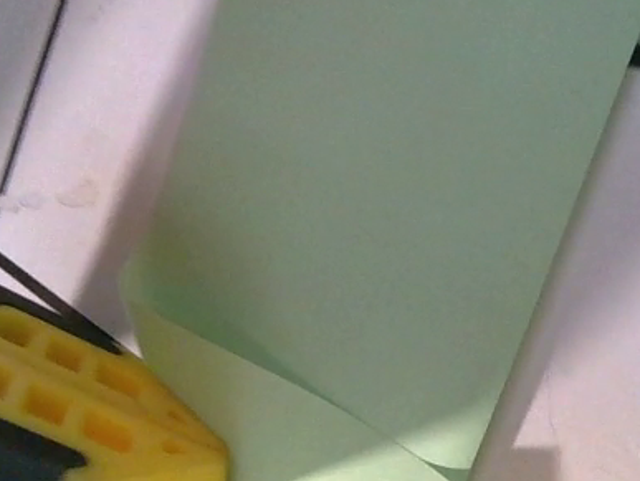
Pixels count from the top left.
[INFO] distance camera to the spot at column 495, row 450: 0.111 m
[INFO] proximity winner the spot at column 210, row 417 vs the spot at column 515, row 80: The spot at column 515, row 80
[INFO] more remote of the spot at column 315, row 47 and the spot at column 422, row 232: The spot at column 315, row 47
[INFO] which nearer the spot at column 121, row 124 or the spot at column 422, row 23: The spot at column 422, row 23
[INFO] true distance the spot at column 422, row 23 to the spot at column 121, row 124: 0.086 m
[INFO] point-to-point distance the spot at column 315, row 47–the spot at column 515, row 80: 0.046 m
